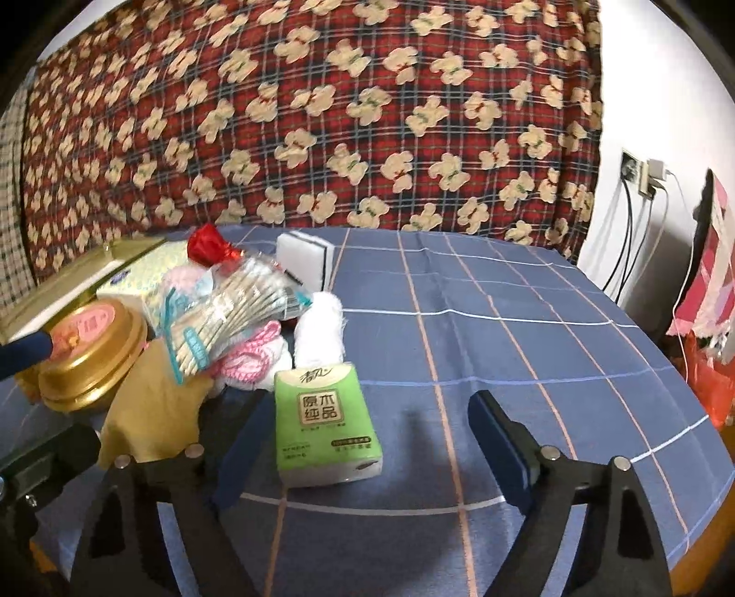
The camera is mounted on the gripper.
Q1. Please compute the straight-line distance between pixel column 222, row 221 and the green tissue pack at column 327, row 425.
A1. Roughly 51.8cm.

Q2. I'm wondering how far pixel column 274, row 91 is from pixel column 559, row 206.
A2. Roughly 59.4cm.

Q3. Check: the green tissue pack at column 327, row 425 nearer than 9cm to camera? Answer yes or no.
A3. No.

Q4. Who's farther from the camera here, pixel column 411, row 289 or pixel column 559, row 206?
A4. Pixel column 559, row 206.

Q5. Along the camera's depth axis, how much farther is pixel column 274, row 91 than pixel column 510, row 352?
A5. Roughly 12.5cm.

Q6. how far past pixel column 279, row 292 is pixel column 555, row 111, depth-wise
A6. Roughly 18.1cm.

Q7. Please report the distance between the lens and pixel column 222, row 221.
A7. Roughly 49.0cm.

